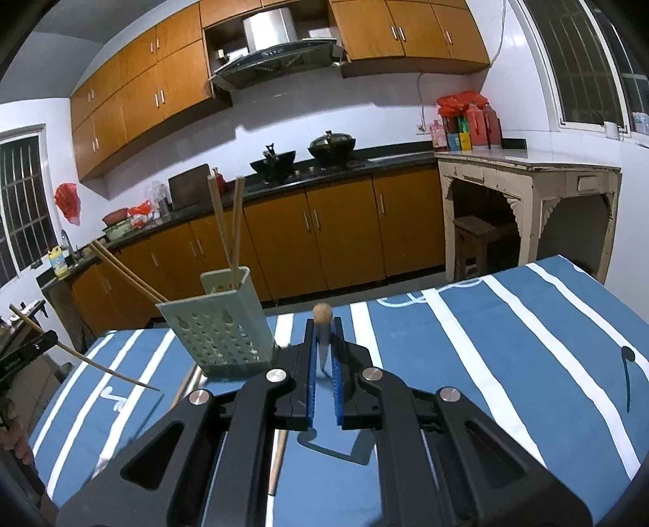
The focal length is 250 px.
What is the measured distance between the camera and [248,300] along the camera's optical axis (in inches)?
11.41

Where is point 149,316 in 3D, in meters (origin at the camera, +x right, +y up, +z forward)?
(-1.494, -0.456, 1.734)

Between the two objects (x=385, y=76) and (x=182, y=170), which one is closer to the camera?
(x=385, y=76)

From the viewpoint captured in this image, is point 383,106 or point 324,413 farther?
point 383,106

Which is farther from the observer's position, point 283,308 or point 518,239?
point 283,308

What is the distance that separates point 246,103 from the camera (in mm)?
1614

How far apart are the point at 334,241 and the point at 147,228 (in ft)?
4.563

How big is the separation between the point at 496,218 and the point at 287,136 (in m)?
1.545

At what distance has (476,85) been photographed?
1.418 meters

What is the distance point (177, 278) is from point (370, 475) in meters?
1.792

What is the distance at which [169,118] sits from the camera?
1.324 m

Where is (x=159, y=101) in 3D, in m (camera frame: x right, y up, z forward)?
(-1.192, 1.175, 1.229)

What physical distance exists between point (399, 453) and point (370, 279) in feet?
5.221

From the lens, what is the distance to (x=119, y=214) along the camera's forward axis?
5.499 ft

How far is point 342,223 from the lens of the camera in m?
1.439

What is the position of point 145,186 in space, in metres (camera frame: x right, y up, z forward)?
(-1.685, 0.722, 1.839)

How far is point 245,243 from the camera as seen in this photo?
1484 millimetres

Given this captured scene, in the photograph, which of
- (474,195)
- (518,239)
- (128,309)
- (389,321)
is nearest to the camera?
(389,321)

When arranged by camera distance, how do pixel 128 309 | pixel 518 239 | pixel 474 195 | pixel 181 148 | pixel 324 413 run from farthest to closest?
pixel 181 148, pixel 128 309, pixel 474 195, pixel 518 239, pixel 324 413

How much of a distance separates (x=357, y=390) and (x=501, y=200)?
1.727 m

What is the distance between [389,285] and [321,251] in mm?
507

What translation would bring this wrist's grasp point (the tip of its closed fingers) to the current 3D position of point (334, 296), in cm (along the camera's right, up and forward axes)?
(7.0, -18.3, 153.7)

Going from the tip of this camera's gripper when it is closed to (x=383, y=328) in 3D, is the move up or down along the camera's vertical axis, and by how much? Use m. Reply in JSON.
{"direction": "down", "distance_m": 0.064}

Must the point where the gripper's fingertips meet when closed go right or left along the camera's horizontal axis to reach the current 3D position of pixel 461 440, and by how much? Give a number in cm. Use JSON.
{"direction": "right", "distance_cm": 3.4}

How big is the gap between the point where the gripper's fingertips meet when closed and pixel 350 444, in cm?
17.3

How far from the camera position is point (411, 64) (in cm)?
129.4

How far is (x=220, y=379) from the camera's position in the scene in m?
0.327
